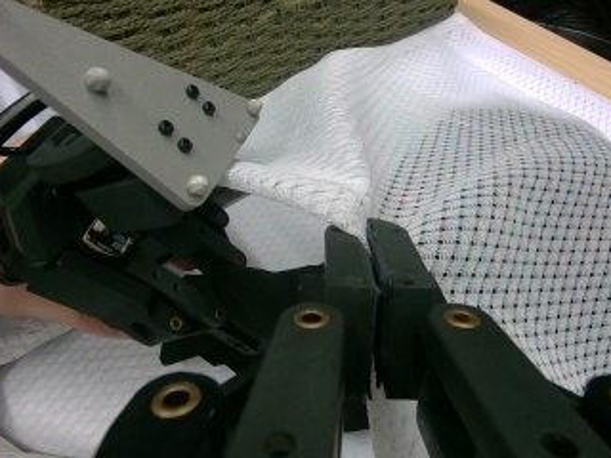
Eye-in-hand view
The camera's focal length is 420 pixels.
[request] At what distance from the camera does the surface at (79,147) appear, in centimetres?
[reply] around 12.4 centimeters
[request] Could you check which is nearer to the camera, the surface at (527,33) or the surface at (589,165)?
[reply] the surface at (589,165)
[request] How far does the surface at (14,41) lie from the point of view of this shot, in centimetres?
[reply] around 9.6 centimeters
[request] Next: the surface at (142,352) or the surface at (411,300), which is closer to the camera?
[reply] the surface at (411,300)
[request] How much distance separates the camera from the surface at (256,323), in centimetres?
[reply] around 16.5 centimeters
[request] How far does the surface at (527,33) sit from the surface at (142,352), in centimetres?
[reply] around 46.2 centimeters
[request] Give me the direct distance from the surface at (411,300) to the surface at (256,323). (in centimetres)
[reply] around 9.8 centimeters
